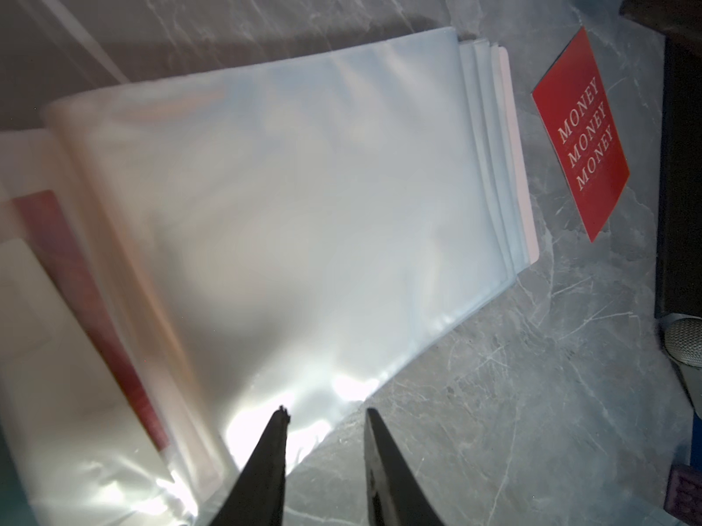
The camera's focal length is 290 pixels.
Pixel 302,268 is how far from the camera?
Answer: 12.0 centimeters.
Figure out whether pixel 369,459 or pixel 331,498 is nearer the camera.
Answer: Pixel 369,459.
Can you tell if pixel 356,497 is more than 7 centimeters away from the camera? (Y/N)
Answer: Y.
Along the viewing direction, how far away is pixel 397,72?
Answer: 14.3 centimeters.
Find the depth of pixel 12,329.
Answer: 7.8 centimeters.
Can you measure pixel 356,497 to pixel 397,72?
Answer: 21.1 centimeters.
